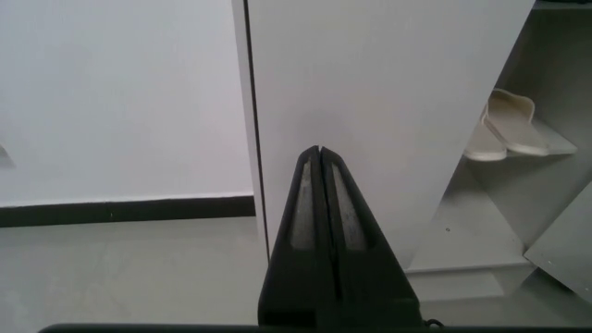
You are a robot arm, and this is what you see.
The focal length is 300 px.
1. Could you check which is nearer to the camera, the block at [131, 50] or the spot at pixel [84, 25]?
I can't find the block in this picture.
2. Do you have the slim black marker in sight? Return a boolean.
false
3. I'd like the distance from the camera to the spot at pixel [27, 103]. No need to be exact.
The camera sees the spot at pixel [27, 103] at a depth of 54 centimeters.
